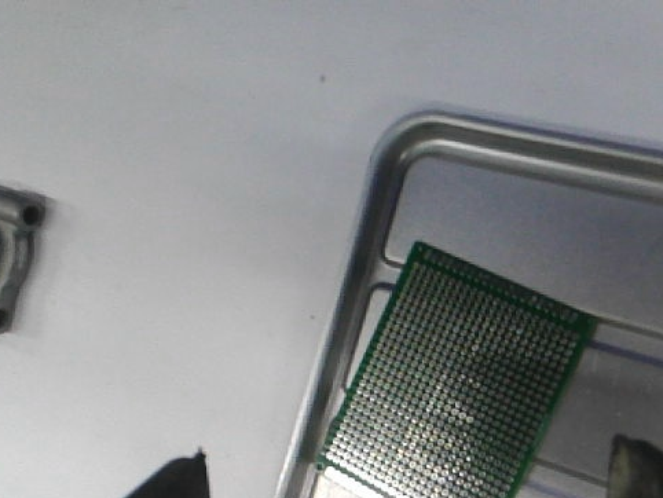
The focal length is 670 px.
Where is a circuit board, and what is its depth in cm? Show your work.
Location: (438, 427)
Opposite edges: (362, 361), (540, 443)
Apparent size = √((540 − 362)² + (443 − 361)²) = 196 px
Actual size ≈ 5.7 cm
Distance = focal length × actual size / apparent size = 670 × 5.7 / 196 = 19.5 cm
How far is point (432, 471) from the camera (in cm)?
19.5
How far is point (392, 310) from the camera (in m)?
0.202
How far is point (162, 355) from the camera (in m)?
0.226
